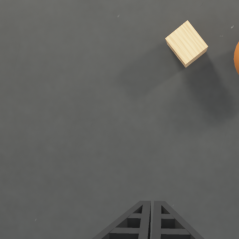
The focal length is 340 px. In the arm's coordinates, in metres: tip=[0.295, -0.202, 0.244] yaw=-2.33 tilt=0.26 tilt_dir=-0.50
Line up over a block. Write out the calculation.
Block: pixel (186, 44)
Where the gripper would land: (178, 131)
Gap right in the picture ≈ 0.008 m
Gap up in the picture ≈ 0.099 m
Picture right, in the arm's axes = (cos(yaw), sin(yaw)) = (cos(-2.33), sin(-2.33)) = (-0.688, -0.725)
Picture up, in the arm's axes = (-sin(yaw), cos(yaw)) = (0.725, -0.688)
Move = gap right × picture right + gap up × picture up = 0.008 × (-0.688, -0.725) + 0.099 × (0.725, -0.688) = (0.066, -0.074) m
Target = tip + move = (0.295, -0.202) + (0.066, -0.074) = (0.361, -0.276) m
Length of the move = √(0.066² + (-0.074)²) = 0.099 m
Lined up before moving (within 0.02 m)? 0.099 ≥ 0.02, so no
